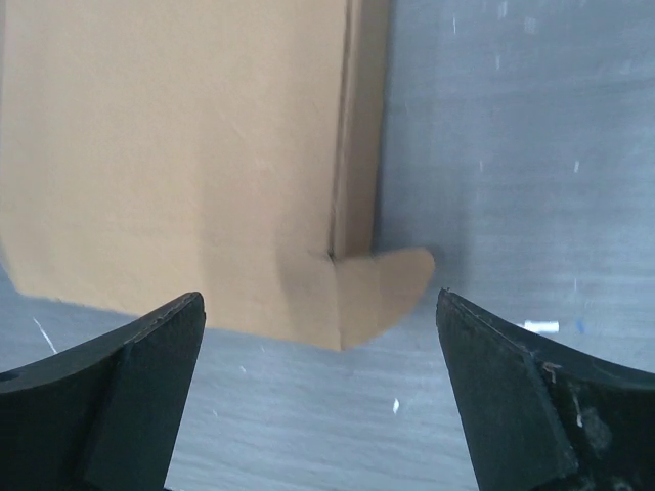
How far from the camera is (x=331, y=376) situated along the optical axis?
10.52 inches

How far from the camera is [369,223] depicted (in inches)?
9.58

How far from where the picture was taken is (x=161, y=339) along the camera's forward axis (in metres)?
0.112

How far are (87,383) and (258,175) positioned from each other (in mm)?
148

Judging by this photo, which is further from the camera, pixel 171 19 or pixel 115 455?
pixel 171 19

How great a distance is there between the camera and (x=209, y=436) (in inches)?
11.95

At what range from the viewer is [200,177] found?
8.76 inches

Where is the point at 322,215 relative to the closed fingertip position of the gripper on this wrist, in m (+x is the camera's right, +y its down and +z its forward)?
(0.003, -0.035, 0.050)

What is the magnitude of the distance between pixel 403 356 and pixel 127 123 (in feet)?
0.721

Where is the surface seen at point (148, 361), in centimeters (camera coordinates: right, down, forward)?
(-4.5, 2.9, 10.4)

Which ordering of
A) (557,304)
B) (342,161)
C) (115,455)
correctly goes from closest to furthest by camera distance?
(115,455), (342,161), (557,304)

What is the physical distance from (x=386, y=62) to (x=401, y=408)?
21.5 cm

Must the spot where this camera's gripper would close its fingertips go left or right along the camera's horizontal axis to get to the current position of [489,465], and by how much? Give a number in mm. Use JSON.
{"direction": "right", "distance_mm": 45}

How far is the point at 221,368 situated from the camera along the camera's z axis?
11.68 inches

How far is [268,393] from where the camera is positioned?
11.18 inches

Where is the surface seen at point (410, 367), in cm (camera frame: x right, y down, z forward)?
(5.5, 7.3, 24.9)

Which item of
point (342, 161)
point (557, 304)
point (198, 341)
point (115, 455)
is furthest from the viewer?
point (557, 304)

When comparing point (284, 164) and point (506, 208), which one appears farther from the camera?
point (506, 208)

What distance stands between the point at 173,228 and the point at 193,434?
0.173 meters

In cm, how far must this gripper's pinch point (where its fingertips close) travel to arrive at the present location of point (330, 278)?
5.1

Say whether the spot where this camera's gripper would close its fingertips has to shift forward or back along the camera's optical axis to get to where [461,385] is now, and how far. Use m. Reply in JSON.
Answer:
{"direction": "back", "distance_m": 0.026}

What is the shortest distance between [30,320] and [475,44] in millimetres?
425

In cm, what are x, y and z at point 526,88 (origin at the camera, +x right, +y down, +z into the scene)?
(11.3, -8.9, 22.0)

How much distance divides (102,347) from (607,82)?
25.5cm

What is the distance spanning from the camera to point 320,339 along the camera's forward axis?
208 mm

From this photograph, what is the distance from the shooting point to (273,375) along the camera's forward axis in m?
0.282

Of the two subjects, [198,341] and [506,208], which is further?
[506,208]
